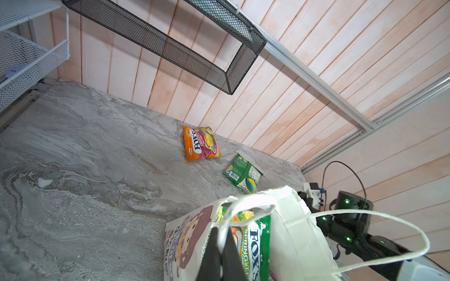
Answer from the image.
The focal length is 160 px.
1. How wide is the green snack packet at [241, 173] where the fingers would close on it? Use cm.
I'd say 11.9 cm.
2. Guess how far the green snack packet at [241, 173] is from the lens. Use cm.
About 59.2 cm.
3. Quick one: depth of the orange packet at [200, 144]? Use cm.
Maybe 55.5 cm.
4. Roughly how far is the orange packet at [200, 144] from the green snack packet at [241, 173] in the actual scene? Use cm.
Approximately 18.3 cm.
